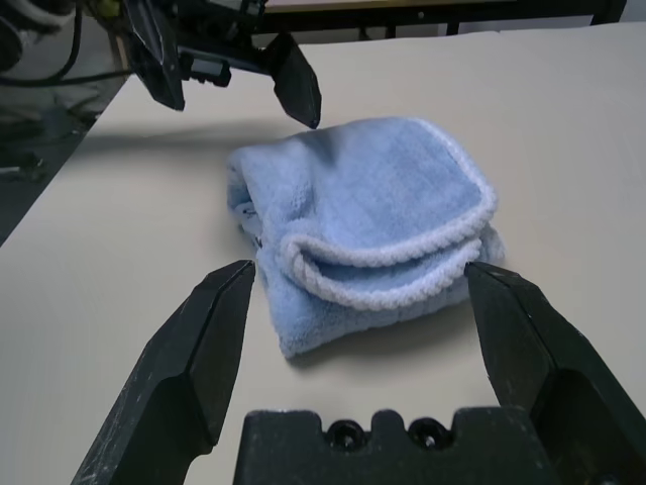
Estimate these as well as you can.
Q1. What's the camera's distance to the point at x=194, y=312, in inches? Round it. Use a full sentence.
A1. From the viewpoint of this photo, the point at x=194, y=312 is 4 inches away.

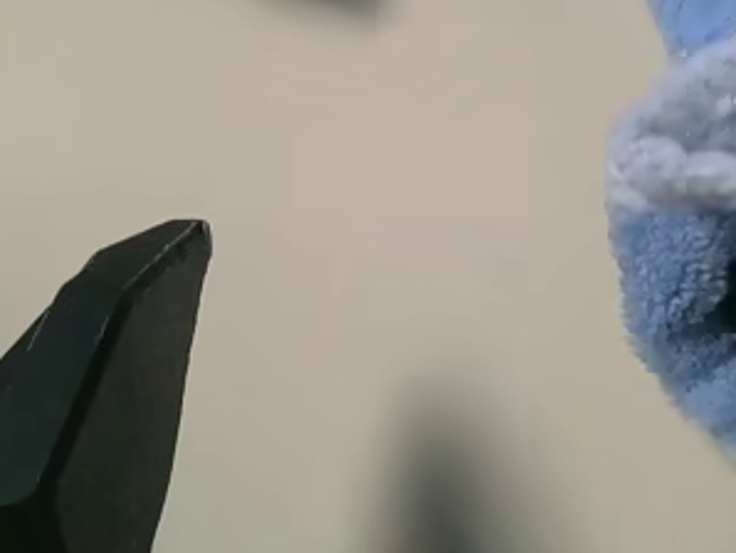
Q2. What's the camera's distance to the point at x=139, y=277, in inches? Round it. Use a full sentence.
A2. From the viewpoint of this photo, the point at x=139, y=277 is 4 inches away.

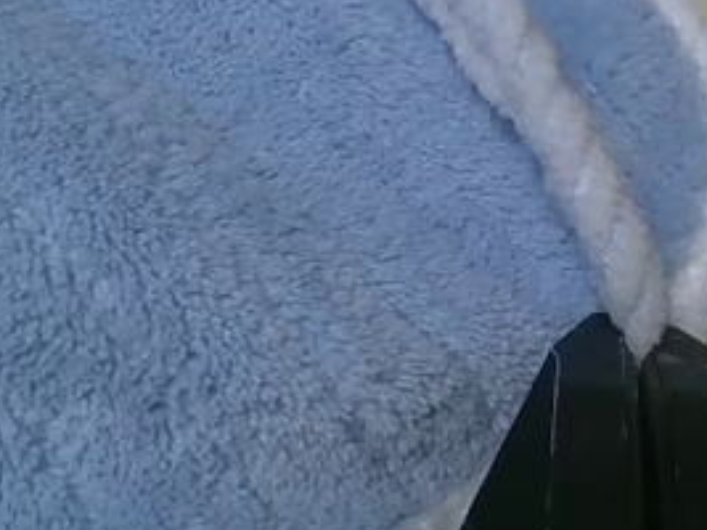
Q3. What's the camera's distance to the doubled corner edging seen at x=705, y=231, in inches? Round it. Use a full sentence.
A3. From the viewpoint of this photo, the doubled corner edging seen at x=705, y=231 is 5 inches away.

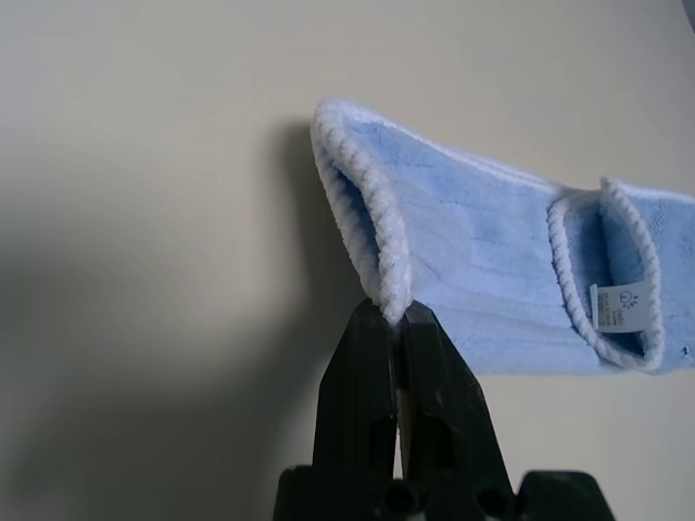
Q4. What's the camera's distance to the white edging seen at x=393, y=262, in inches? Round it. Use a full sentence.
A4. From the viewpoint of this photo, the white edging seen at x=393, y=262 is 4 inches away.

